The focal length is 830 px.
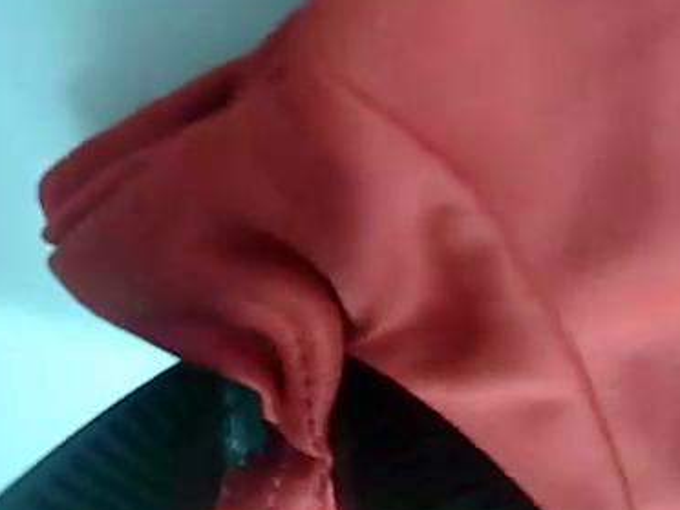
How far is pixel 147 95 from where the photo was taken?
9.3 cm

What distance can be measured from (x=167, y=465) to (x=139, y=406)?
1.2cm

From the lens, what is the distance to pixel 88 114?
94 millimetres

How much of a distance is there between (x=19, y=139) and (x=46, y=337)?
0.102ft

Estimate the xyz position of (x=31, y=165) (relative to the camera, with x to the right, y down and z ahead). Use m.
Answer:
(-0.037, -0.011, 0.099)

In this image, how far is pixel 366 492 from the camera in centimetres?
9.8

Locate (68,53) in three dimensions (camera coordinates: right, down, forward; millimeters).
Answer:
(-30, -22, 89)

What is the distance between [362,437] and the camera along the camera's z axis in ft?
0.354

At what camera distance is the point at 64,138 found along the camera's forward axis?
0.097 m

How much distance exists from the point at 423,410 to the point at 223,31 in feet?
0.185

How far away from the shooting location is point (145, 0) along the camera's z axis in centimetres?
8.5

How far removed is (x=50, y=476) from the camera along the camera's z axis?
3.79 inches

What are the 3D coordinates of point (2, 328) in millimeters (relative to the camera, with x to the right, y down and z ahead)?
(-47, 10, 114)

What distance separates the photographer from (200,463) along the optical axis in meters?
0.106

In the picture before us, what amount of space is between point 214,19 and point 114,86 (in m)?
0.014

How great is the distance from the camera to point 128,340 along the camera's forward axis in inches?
4.39
